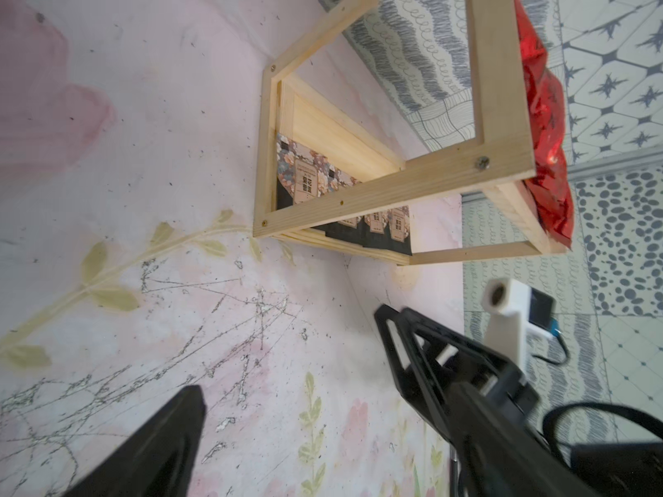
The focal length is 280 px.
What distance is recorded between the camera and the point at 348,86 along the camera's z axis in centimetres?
43.8

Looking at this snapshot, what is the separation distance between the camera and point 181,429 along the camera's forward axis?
82 millimetres

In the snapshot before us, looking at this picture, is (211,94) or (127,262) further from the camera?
(211,94)

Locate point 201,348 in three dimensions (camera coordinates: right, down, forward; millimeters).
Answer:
(-108, 78, 232)

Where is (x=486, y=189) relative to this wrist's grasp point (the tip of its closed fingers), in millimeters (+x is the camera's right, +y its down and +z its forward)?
(86, -78, 56)

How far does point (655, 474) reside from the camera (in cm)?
17.2

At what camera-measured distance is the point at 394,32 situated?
46.8cm

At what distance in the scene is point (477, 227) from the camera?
2.874 feet

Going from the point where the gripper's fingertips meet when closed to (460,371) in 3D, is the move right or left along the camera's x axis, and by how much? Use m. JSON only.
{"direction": "right", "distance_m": 0.098}

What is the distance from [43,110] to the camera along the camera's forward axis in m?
0.171

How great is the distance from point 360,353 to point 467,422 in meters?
0.320

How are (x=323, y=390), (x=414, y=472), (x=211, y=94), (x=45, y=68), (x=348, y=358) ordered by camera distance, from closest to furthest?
(x=45, y=68) → (x=211, y=94) → (x=323, y=390) → (x=348, y=358) → (x=414, y=472)

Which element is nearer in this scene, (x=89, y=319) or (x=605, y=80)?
(x=89, y=319)

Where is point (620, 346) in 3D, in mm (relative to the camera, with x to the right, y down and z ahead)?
(612, 194, 608)

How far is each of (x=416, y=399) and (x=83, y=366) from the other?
24.9 centimetres

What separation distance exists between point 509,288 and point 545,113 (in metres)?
0.132

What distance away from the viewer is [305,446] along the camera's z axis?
0.304 metres

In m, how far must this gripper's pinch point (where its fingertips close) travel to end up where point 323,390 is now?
0.260

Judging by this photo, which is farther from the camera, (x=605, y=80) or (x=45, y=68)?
(x=605, y=80)

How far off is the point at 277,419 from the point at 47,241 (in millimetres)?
233

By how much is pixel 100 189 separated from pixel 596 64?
0.732m

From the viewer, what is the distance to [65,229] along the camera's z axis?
17.4 cm

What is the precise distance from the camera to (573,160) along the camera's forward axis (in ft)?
2.341

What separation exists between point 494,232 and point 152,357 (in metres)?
0.893

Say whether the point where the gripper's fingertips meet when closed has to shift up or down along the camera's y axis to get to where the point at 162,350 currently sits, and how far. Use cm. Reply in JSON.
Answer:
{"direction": "down", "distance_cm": 2.4}

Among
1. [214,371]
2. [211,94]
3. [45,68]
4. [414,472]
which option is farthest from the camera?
[414,472]

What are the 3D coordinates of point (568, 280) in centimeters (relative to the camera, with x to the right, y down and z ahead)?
(57.8, 7.2, 69.4)
